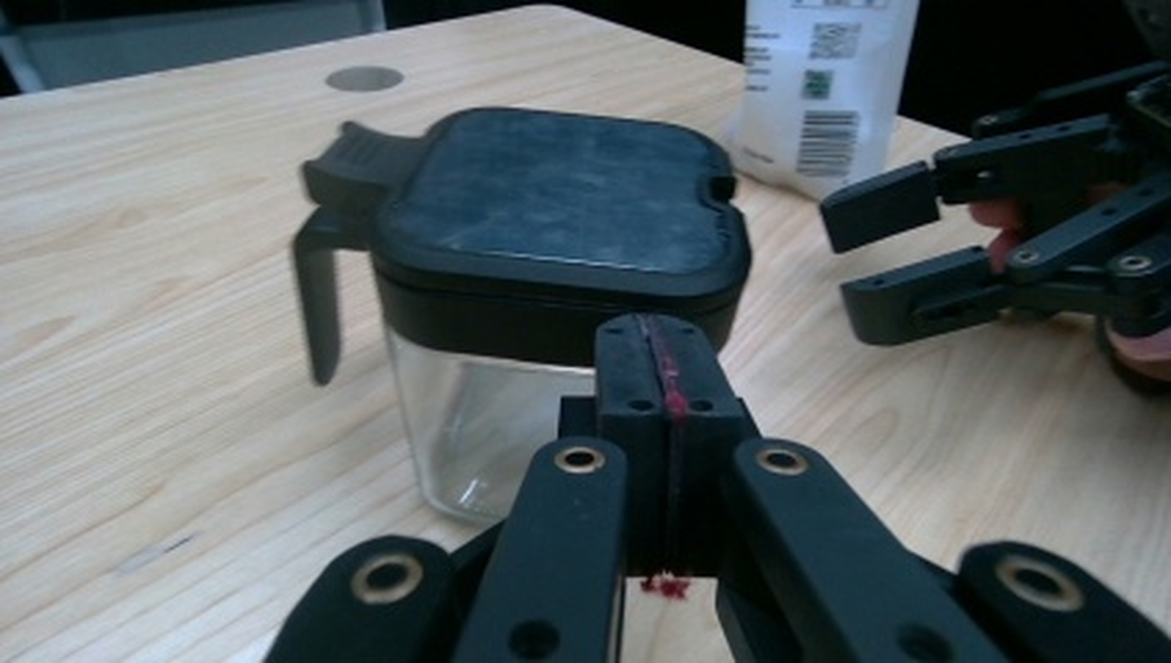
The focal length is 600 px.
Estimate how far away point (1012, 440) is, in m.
0.196
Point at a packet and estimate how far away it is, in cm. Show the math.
Position in the image: (827, 48)
Edge pixels: (747, 81), (897, 104)
Span in the image = √((897 - 747)² + (104 - 81)²) = 152 px
Real span ≈ 7.0 cm
Distance from the camera = focal length · real span / span in the image = 600 · 7.0 / 152 = 27.6 cm
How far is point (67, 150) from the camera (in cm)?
30.2
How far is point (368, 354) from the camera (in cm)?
20.8
